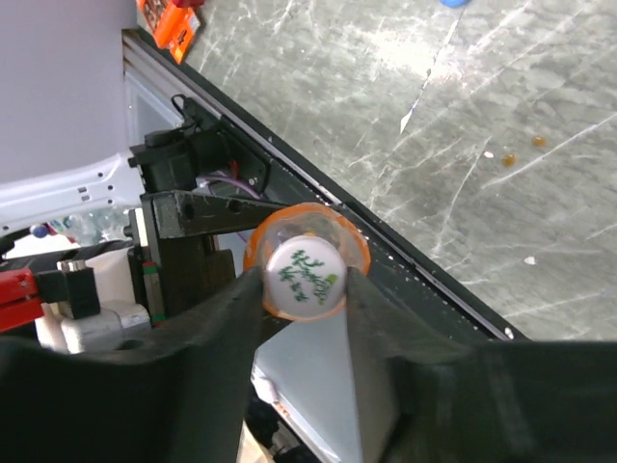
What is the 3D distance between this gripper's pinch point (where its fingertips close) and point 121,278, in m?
0.079

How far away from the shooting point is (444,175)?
375mm

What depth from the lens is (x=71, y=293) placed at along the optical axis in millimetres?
121

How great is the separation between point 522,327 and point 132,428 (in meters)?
0.412

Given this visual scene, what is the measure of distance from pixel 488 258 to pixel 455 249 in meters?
0.034

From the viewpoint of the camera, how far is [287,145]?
1.661 feet

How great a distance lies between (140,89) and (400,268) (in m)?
0.575

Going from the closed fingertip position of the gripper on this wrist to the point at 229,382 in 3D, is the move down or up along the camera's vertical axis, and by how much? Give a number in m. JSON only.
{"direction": "down", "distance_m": 0.020}

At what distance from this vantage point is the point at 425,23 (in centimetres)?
33.1

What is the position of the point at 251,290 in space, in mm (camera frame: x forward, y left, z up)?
(121, 21, -20)

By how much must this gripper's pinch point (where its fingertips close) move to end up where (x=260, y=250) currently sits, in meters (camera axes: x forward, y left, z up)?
(0.032, 0.021, 0.009)

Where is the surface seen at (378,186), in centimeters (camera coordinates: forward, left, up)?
(43.3, -7.2, 4.9)

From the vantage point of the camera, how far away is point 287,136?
498 millimetres

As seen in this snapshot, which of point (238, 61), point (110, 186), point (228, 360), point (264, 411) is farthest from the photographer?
point (264, 411)

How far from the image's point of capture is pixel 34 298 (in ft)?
0.391

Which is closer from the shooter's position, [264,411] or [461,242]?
[461,242]

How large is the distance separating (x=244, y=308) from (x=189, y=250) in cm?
10.2

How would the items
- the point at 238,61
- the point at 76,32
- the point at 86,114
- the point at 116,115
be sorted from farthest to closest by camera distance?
the point at 116,115
the point at 86,114
the point at 76,32
the point at 238,61

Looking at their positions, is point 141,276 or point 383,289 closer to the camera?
point 141,276

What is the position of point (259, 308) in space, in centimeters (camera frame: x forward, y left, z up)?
(13.8, 2.0, -2.9)

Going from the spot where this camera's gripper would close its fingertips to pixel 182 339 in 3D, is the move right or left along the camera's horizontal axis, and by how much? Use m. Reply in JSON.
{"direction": "left", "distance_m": 0.022}

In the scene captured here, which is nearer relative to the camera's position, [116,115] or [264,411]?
[116,115]

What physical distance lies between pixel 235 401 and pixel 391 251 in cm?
37.8

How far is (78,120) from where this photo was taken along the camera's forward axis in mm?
701

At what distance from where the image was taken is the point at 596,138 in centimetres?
28.3

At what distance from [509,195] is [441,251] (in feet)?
0.319

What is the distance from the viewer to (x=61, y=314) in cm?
12.4
